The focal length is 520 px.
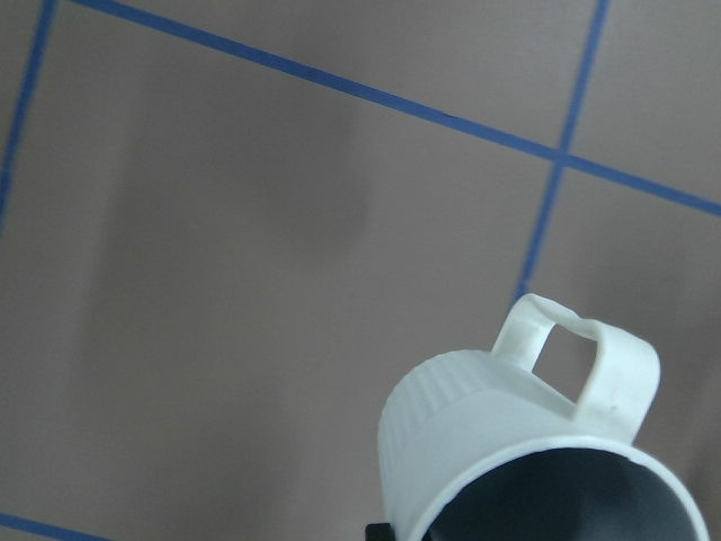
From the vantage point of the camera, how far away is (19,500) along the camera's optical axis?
1.321 ft

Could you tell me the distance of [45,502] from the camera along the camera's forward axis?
0.404 meters

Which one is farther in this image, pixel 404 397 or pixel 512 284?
pixel 512 284

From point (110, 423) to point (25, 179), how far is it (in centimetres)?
19.4

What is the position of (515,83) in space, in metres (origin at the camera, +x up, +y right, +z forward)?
(0.148, 0.120, 0.408)

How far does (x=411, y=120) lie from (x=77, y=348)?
31.0cm

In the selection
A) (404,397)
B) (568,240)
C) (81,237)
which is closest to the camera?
(404,397)

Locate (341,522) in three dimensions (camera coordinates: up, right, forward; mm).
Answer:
(-200, -15, 422)

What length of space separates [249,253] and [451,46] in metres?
0.221

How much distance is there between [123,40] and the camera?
38.6 cm

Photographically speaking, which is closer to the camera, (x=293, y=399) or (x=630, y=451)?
(x=630, y=451)

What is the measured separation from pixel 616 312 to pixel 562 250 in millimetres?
69

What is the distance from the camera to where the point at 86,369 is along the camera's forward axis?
399 millimetres

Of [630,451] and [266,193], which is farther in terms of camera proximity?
[266,193]

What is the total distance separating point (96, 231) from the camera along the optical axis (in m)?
0.393

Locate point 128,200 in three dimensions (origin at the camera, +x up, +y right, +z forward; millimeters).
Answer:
(55, -174, 393)

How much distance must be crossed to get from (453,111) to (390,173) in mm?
68

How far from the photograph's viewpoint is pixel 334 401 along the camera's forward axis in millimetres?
415

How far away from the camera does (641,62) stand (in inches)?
16.27

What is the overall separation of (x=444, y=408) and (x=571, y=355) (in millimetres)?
292

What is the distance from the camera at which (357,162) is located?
403 millimetres

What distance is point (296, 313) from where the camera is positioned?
408mm

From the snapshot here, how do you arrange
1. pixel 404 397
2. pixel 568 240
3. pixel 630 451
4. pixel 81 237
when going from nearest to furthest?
pixel 630 451 → pixel 404 397 → pixel 81 237 → pixel 568 240
